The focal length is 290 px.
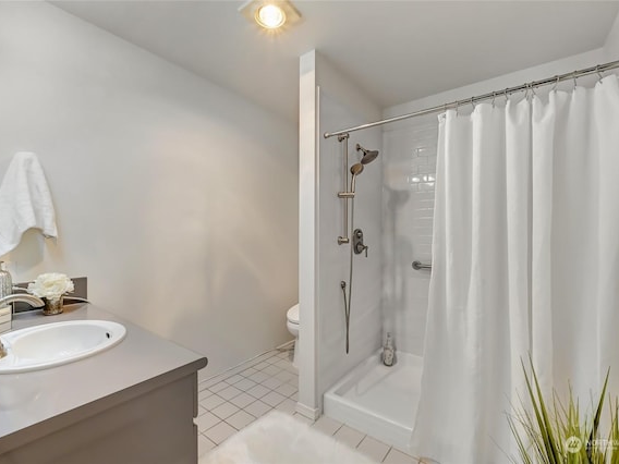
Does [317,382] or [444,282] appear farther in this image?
[317,382]

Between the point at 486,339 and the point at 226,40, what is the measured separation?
2170 millimetres

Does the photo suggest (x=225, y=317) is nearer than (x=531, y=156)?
No

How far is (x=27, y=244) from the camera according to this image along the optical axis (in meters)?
1.39

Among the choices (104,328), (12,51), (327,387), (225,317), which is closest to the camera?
(104,328)

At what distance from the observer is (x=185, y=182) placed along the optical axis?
2.07 metres

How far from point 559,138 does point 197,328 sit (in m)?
2.37

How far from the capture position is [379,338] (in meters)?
2.71

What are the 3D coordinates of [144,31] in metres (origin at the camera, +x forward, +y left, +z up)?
(1.69, 0.99, 1.19)

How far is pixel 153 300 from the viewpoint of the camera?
1.88 meters

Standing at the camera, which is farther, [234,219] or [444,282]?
[234,219]

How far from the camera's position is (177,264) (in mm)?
2022

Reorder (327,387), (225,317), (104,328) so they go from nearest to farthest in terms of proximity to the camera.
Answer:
(104,328)
(327,387)
(225,317)

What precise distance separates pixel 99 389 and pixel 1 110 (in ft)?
4.80

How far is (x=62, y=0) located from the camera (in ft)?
4.75

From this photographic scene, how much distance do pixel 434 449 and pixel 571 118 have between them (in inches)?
64.6

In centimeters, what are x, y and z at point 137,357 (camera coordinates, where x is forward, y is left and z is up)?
(89, 54, -40)

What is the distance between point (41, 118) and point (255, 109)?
1.56m

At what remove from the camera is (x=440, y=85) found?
2391 mm

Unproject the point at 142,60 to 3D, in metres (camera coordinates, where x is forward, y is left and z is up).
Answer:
(1.83, 1.08, 1.11)

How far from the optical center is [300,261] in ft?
6.39

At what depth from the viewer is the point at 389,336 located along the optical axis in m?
2.60

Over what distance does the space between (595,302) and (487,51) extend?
1630 millimetres
